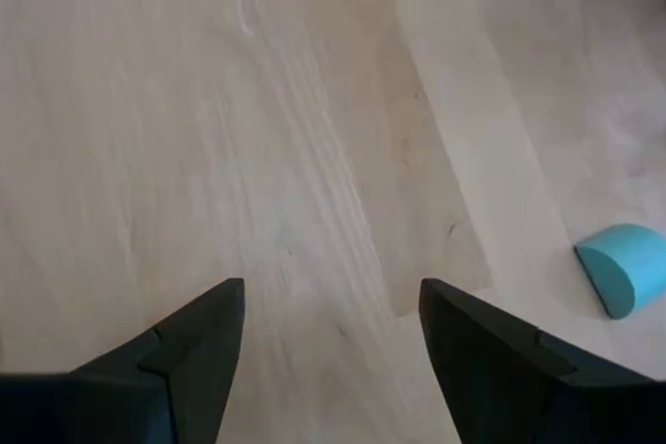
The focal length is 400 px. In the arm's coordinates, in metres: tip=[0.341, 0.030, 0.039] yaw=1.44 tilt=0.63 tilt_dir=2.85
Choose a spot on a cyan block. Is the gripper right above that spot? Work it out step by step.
Cyan block: pixel (628, 268)
Spot straight below the gripper: (306, 303)
Offset right in the picture ≈ 0.134 m
Offset up in the picture ≈ 0.016 m
Picture right, in the arm's axes = (cos(yaw), sin(yaw)) = (cos(1.44), sin(1.44)) = (0.130, 0.991)
Picture up, in the arm's axes = (-sin(yaw), cos(yaw)) = (-0.991, 0.130)
Move = offset right * picture right + offset up * picture up = 0.134 * (0.130, 0.991) + 0.016 * (-0.991, 0.130) = (0.002, 0.135) m
New position = tip + move = (0.341, 0.030) + (0.002, 0.135) = (0.343, 0.165) m
Length of the move = sqrt(0.002^2 + 0.135^2) = 0.135 m
Lined up (within 0.02 m)? 0.135 >= 0.02, so no
